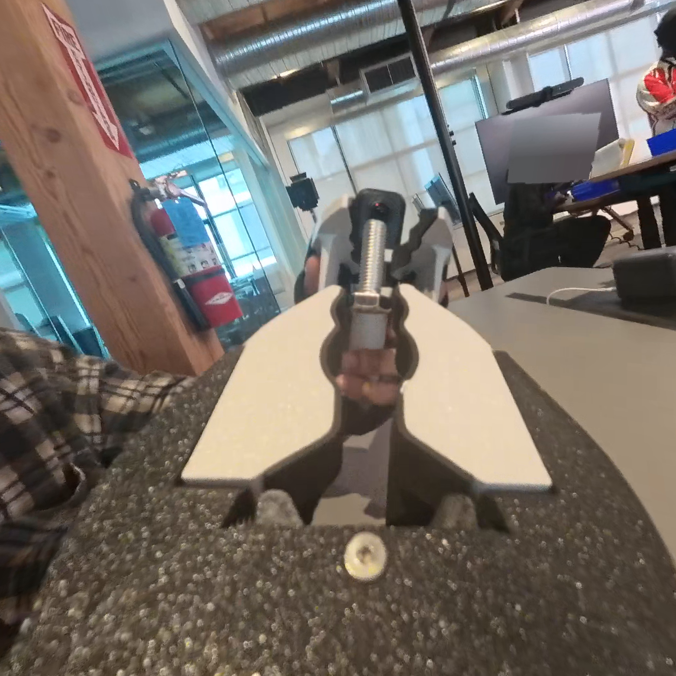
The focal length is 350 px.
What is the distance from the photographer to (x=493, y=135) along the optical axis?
3.694 meters

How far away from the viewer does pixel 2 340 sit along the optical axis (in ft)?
1.231

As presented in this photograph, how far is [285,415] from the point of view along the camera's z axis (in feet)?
0.252

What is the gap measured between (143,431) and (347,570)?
5.0cm

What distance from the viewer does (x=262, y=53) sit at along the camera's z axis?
9.437 ft

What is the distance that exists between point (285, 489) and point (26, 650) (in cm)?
3.6

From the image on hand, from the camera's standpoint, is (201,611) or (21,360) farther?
(21,360)

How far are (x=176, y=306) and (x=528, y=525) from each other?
0.897m

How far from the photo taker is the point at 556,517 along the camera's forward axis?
5.7cm

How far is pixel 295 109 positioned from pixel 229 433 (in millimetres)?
5401

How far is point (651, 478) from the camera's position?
207 mm

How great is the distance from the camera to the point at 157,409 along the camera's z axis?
424 mm

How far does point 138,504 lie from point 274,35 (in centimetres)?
377.2

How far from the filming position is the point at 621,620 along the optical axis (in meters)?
0.043

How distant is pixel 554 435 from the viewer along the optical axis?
69mm

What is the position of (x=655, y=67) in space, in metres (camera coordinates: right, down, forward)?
(1.912, -1.625, 1.821)

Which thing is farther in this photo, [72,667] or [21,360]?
[21,360]

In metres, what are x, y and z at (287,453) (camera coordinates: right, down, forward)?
(-0.009, 0.022, 0.069)

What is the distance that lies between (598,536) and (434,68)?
17.131 ft

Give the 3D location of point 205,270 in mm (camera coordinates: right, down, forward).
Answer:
(-308, -162, 846)
